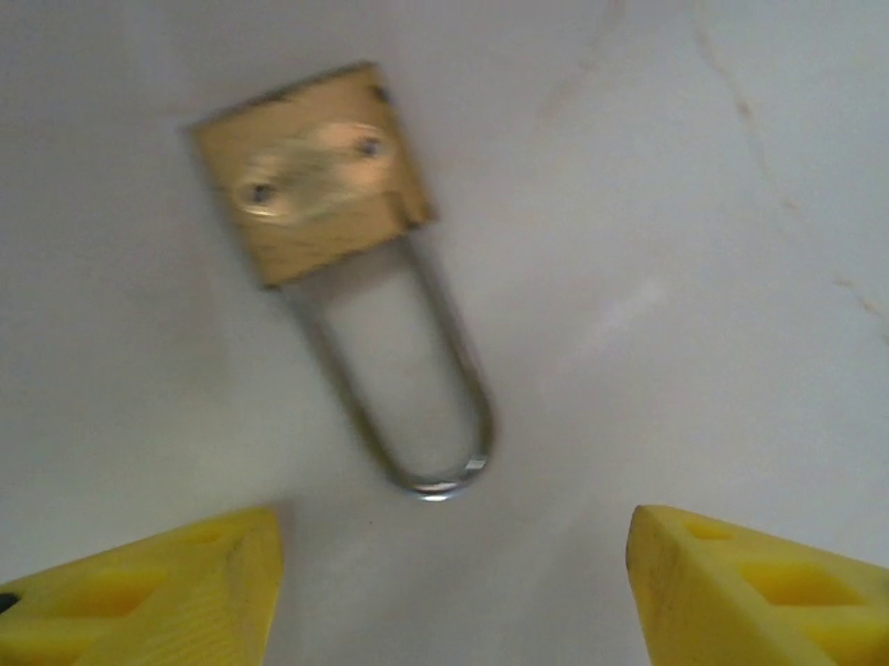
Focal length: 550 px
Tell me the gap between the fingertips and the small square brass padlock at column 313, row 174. I'd put it at 2.5 in.
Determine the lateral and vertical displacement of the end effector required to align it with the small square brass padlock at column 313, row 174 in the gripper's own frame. The gripper should go 0.8 in left and 2.3 in up.
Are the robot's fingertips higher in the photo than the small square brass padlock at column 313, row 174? No.
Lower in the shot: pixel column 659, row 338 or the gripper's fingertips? The gripper's fingertips are lower in the shot.
